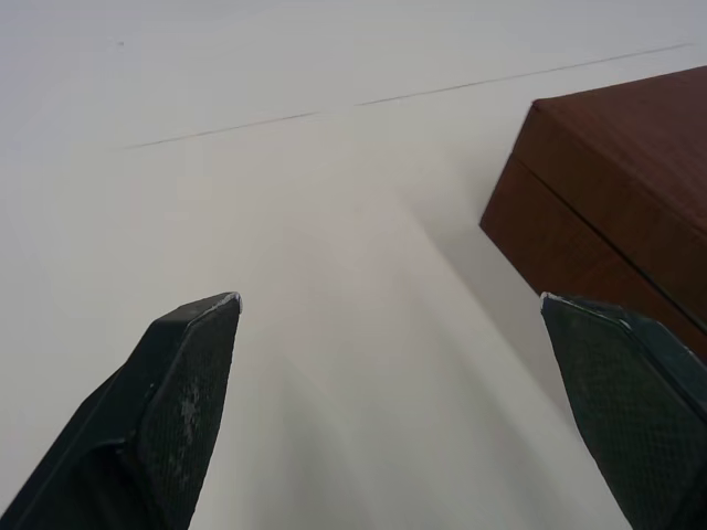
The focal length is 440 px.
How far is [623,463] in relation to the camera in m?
0.071

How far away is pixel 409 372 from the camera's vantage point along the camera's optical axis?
0.186 meters

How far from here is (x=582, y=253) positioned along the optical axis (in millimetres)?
189

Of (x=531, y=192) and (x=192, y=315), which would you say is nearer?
(x=192, y=315)

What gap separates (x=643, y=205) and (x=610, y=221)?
16 mm

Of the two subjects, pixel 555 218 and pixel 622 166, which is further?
pixel 555 218

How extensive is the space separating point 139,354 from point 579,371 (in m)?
0.079

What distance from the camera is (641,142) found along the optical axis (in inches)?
6.65

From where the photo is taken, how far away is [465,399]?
18.0cm

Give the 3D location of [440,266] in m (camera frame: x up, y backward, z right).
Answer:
(-0.001, -0.229, 0.044)

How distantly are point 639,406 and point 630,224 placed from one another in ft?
0.387

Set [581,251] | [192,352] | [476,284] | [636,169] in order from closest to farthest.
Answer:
1. [192,352]
2. [636,169]
3. [581,251]
4. [476,284]

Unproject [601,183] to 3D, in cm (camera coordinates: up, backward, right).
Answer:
(3.1, -16.8, 9.6)

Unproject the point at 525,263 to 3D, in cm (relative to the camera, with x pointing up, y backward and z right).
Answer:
(0.0, -22.6, 8.8)

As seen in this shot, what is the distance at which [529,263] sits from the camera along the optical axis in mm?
223

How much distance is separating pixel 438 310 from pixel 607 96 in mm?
121

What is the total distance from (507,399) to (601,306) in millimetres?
112

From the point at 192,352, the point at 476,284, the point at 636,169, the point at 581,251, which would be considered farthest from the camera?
the point at 476,284

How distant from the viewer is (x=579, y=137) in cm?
17.1

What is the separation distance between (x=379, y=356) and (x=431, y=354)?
0.023 meters

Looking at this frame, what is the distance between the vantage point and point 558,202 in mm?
194

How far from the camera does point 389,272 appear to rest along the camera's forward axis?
223mm

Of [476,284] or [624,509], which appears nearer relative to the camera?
[624,509]
